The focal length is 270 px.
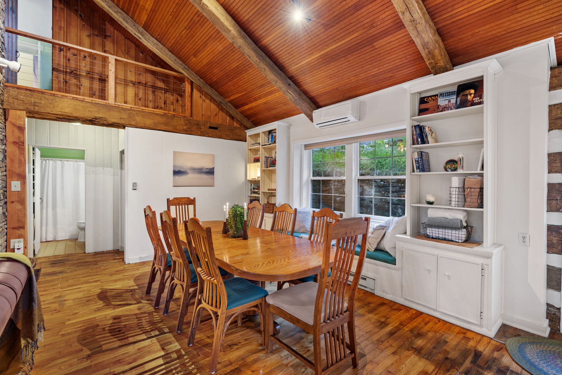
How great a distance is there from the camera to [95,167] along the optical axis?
4988mm

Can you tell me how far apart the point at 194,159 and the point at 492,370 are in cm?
475

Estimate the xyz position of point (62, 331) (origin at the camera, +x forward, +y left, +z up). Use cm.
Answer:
(234, 187, -123)

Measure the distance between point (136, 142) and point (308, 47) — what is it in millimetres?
3063

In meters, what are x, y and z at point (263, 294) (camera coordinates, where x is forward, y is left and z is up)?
(2.06, 0.14, -0.80)

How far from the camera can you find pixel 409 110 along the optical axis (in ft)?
9.59

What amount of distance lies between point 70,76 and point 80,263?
301 cm

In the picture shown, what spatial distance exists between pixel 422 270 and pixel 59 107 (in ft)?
16.8

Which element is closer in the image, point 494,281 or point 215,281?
point 215,281

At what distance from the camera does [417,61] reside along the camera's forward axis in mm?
2947

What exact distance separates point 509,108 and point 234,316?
2.95 metres

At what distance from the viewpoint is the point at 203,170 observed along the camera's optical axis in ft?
17.0

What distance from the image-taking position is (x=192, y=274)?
8.32 ft

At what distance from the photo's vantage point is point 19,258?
4.60 ft

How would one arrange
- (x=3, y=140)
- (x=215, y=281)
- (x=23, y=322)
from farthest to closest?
(x=3, y=140) → (x=215, y=281) → (x=23, y=322)

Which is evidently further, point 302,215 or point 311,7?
point 302,215

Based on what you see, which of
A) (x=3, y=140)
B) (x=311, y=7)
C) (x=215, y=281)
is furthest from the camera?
(x=3, y=140)

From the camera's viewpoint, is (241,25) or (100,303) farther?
(241,25)

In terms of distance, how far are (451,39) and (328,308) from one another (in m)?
2.70

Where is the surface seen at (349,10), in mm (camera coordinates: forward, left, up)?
(2758, -692, 1784)

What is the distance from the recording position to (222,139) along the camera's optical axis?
5422mm

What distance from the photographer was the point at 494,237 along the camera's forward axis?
2.55m

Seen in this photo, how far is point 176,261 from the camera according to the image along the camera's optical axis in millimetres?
2502
